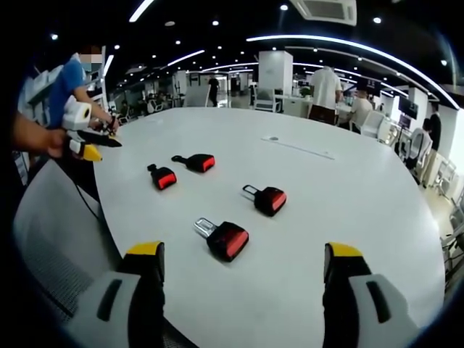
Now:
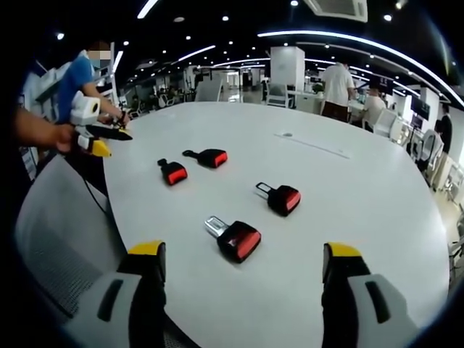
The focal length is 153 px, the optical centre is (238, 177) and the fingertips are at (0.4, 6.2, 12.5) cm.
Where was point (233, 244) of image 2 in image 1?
[222, 244]
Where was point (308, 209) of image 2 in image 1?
[294, 209]
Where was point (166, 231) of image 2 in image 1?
[158, 234]
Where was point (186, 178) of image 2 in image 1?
[175, 183]
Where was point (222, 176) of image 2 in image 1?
[210, 180]
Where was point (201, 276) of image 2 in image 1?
[193, 275]
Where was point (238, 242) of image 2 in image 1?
[227, 241]
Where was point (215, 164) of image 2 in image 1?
[203, 169]
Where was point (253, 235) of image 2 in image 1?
[241, 235]
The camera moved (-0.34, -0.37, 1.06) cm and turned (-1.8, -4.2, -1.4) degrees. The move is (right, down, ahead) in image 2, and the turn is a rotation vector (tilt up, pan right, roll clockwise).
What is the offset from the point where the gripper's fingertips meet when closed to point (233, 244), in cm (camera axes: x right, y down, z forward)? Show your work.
In image 1: (222, 244)
Lens distortion: small
Without the rotation = (222, 244) rotated by (1.8, 4.2, 1.4) degrees = (232, 238)
Shift in y = 238 - 244 = -6 px, too small to triangulate
Estimated depth ≈ 18.2 cm
Right of the camera ≈ -0.6 cm
Down from the camera ≈ 8.6 cm
Offset = (right, down, depth) - fingertips = (-0.6, 8.6, 18.2) - (0.4, 6.2, 12.5) = (-1.0, 2.4, 5.7) cm
Between the fingers? no
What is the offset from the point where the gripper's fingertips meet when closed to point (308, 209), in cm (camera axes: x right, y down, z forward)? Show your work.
In image 1: (294, 209)
Lens distortion: small
Without the rotation = (294, 209) rotated by (1.8, 4.2, 1.4) degrees = (306, 206)
Shift in y = 206 - 209 = -3 px, too small to triangulate
Estimated depth ≈ 25.6 cm
Right of the camera ≈ 12.9 cm
Down from the camera ≈ 5.8 cm
Offset = (right, down, depth) - fingertips = (12.9, 5.8, 25.6) - (0.4, 6.2, 12.5) = (12.5, -0.4, 13.1) cm
Between the fingers? no
